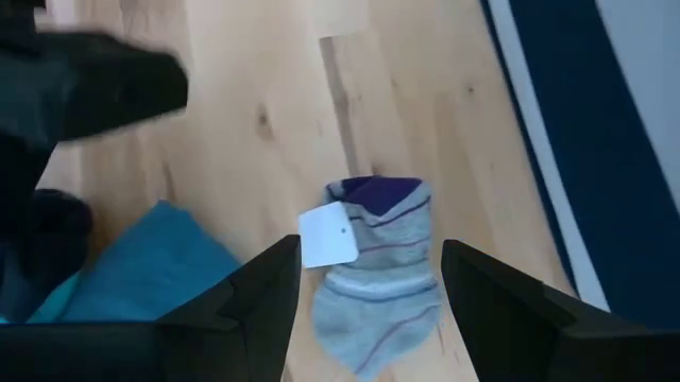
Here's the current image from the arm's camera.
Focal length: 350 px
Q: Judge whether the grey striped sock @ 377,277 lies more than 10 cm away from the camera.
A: Yes
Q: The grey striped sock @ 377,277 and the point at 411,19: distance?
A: 19.7 cm
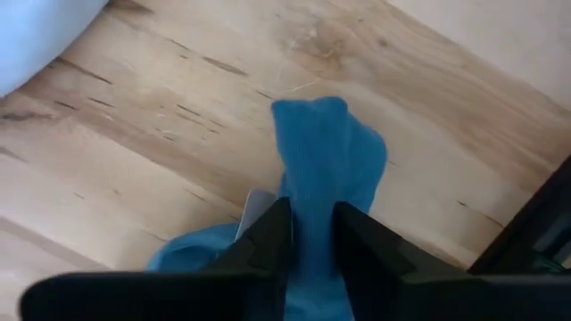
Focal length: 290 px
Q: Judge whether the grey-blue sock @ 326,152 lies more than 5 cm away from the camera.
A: Yes
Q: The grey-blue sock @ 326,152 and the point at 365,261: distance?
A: 4.2 cm
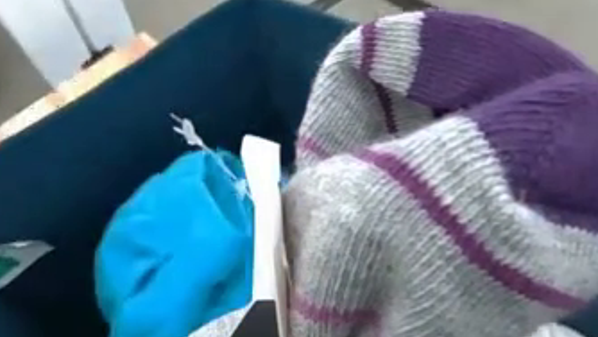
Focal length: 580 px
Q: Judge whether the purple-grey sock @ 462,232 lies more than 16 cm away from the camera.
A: No
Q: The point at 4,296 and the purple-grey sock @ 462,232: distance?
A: 36.5 cm
